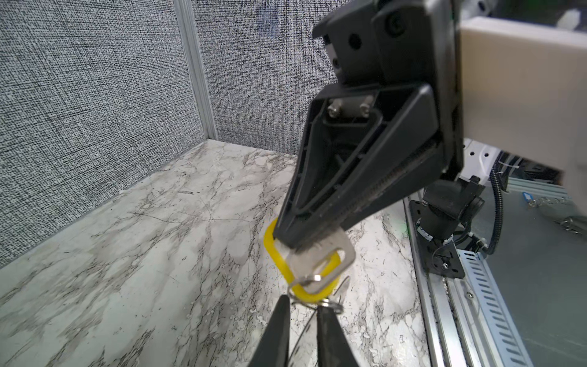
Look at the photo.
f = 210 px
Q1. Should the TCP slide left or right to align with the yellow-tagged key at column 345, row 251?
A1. right

